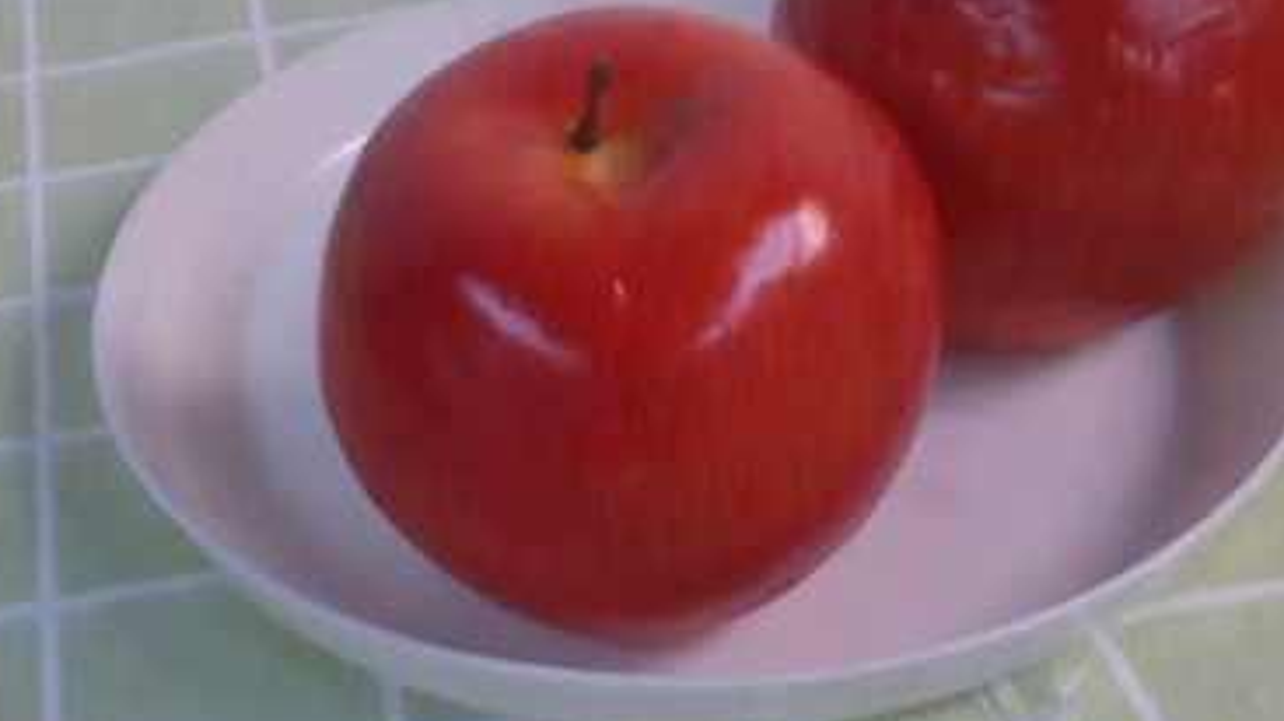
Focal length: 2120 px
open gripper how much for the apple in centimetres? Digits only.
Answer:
7.8
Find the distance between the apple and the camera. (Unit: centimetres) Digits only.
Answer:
24.4
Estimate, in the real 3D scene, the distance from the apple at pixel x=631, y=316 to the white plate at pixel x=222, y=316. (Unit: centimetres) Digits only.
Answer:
12.7
